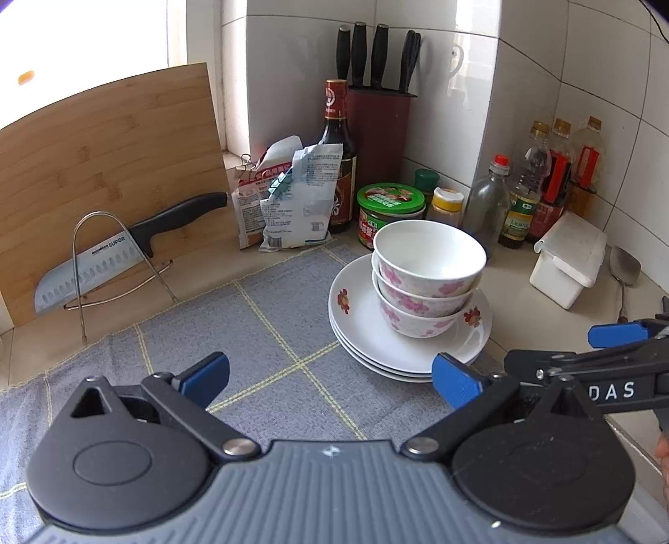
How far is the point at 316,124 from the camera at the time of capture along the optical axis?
19.36 inches

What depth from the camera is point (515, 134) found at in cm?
42.1

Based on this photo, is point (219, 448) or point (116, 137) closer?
point (219, 448)

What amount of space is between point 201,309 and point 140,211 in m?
0.15

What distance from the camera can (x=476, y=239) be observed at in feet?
1.49

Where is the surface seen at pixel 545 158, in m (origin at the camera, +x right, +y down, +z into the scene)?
(0.363, -0.207, 0.405)

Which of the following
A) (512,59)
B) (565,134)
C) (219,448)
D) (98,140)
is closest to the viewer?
(219,448)

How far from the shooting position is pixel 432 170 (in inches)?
19.70

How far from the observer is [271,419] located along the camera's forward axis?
26.9cm

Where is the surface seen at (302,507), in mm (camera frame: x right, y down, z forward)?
(-5, 36, 40)

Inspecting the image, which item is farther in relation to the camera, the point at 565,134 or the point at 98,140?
the point at 565,134

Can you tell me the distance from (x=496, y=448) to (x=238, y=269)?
0.42 metres

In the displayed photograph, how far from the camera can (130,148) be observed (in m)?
0.30

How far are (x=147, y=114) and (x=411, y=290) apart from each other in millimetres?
370

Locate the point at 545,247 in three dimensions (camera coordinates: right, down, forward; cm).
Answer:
(32.2, -5.0, 38.7)

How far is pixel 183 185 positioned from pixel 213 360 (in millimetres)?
304

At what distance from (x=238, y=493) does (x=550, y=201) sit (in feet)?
2.07

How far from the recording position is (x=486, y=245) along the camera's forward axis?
1.480 feet

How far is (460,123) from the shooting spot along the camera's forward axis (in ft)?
1.35

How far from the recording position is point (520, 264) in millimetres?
477

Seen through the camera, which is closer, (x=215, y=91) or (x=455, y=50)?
(x=455, y=50)

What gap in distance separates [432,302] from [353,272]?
12.8 cm

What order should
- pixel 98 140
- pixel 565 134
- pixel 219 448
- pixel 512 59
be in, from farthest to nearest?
pixel 565 134 > pixel 512 59 > pixel 98 140 > pixel 219 448
